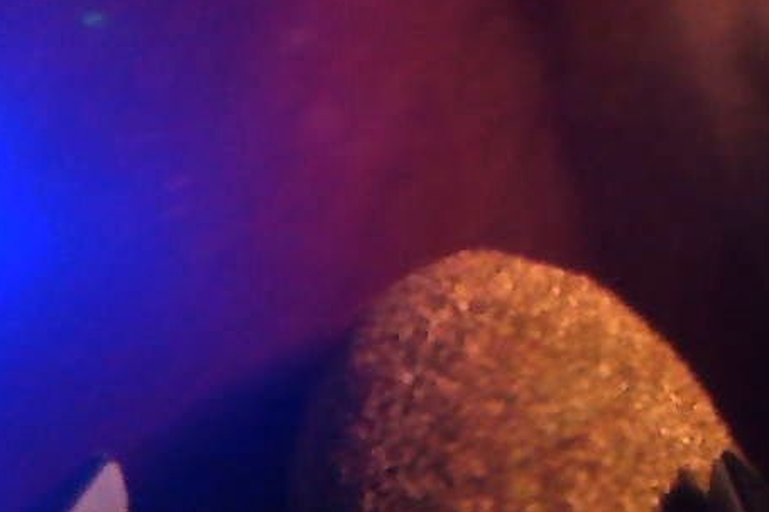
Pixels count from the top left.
sideways + vertical offset from gripper axis to the kiwi seen at x=514, y=423
Answer in a sentence.
Relative to where the gripper currently aims, the kiwi seen at x=514, y=423 lies 0.5 inches right and 0.0 inches up.

